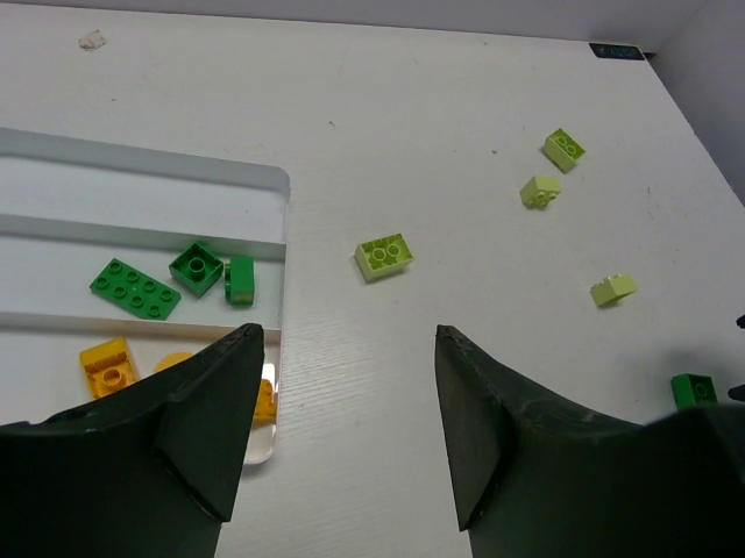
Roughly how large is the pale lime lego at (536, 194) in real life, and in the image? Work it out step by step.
Real size ≈ 4.2 cm
Endpoints: (526, 205), (553, 178)
Apparent size = sqrt((553 - 526)^2 + (205 - 178)^2) = 38 px
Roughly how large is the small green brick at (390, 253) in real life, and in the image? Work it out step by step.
Real size ≈ 5.3 cm
Endpoints: (358, 264), (408, 248)
Apparent size = sqrt((408 - 358)^2 + (264 - 248)^2) = 52 px
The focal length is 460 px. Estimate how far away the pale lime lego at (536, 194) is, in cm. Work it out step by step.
Distance = focal length * real size / apparent size = 460 * 4.2 / 38 = 50.8 cm
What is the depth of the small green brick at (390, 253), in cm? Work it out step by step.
Distance = focal length * real size / apparent size = 460 * 5.3 / 52 = 46.9 cm
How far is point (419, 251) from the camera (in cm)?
47.9
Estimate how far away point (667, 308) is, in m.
0.54
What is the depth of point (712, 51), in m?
0.73
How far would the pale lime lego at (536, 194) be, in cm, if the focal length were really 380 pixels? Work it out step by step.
Distance = focal length * real size / apparent size = 380 * 4.2 / 38 = 42.0 cm
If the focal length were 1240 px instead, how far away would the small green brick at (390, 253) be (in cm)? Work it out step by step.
Distance = focal length * real size / apparent size = 1240 * 5.3 / 52 = 126.4 cm
